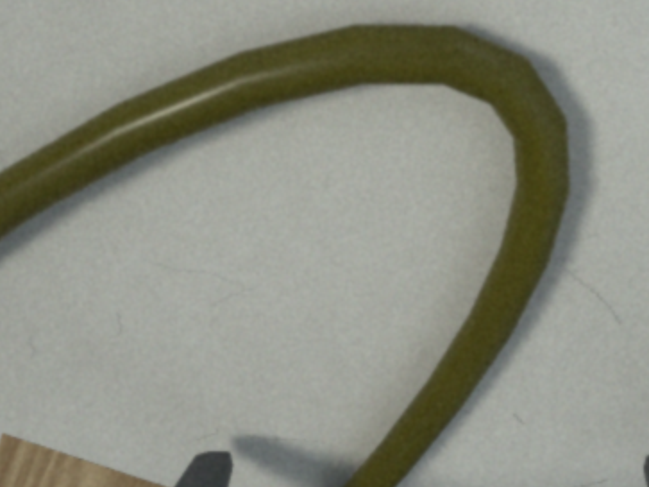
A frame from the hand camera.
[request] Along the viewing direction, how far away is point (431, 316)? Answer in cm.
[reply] 12.0
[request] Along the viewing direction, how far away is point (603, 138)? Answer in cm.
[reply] 10.0
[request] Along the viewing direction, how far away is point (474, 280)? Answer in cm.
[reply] 11.5
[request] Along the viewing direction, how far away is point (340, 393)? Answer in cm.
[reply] 13.1
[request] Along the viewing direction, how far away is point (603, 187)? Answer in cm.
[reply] 10.4
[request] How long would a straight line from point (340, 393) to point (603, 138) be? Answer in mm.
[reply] 59
